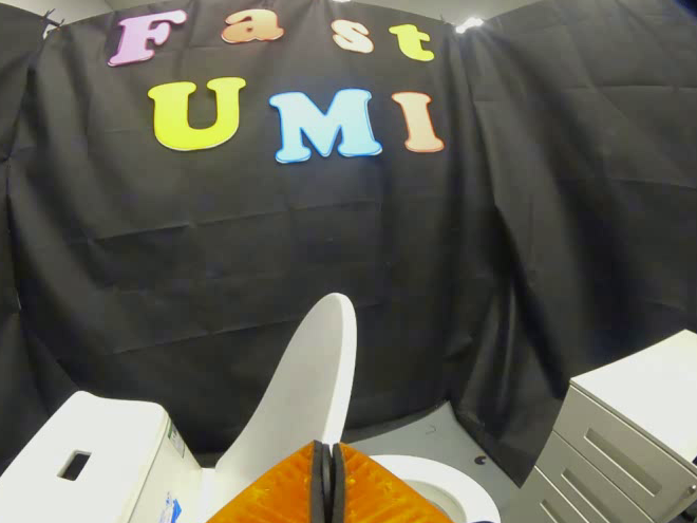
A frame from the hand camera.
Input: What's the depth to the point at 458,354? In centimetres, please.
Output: approximately 133.6 cm
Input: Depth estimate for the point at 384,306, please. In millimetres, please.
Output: approximately 1230 mm
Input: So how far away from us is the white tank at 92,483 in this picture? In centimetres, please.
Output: approximately 22.6 cm
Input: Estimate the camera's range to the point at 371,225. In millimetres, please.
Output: approximately 1221 mm
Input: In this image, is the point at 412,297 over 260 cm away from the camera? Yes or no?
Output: no
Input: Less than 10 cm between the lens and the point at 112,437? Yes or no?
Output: no
